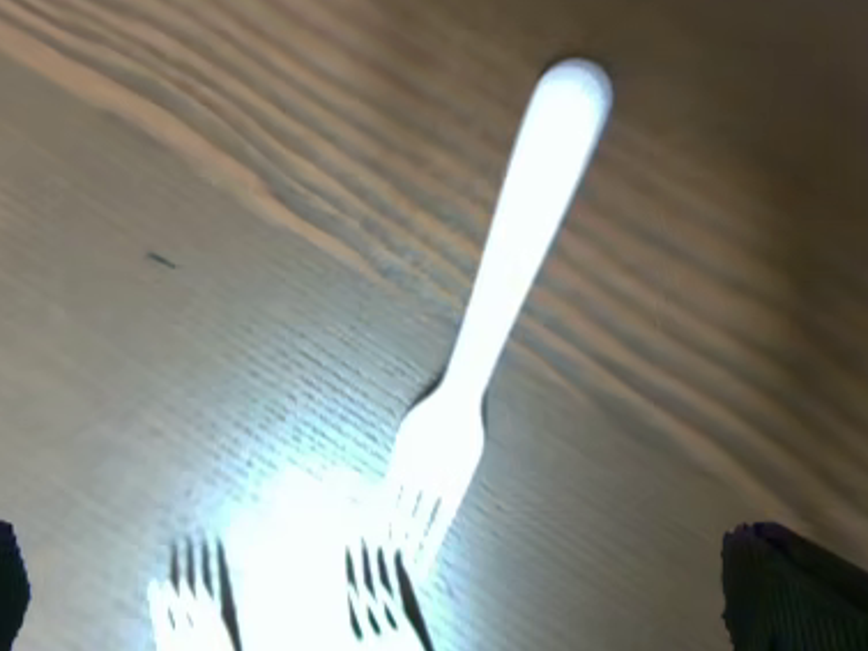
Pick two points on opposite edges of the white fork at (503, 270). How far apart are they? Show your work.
Physical span ≈ 16.4 cm
Edge pixels: (400, 547), (582, 60)
Span in the image = √((582 − 400)² + (547 − 60)²) = 520 px
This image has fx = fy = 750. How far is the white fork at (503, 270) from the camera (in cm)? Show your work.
Depth = focal length × physical span ÷ span in the image = 750 × 16.4 ÷ 520 = 23.7 cm
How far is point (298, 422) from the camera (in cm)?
24.5
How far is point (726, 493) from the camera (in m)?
0.233
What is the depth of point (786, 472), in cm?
23.0
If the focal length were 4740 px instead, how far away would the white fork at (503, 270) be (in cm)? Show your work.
Depth = focal length × physical span ÷ span in the image = 4740 × 16.4 ÷ 520 = 149.5 cm
